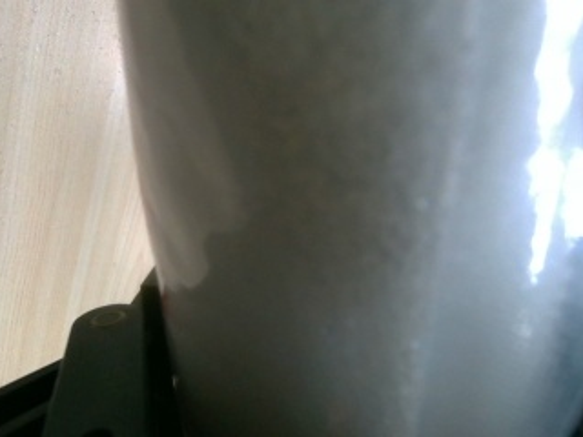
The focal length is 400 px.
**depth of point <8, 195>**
About 0.167m

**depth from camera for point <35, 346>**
About 0.212m

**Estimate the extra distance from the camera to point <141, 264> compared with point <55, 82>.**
About 0.114m

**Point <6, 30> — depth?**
About 0.146m

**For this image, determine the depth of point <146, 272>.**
About 0.298m

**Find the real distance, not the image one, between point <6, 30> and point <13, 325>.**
About 0.136m

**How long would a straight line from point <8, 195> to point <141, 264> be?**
About 0.128m

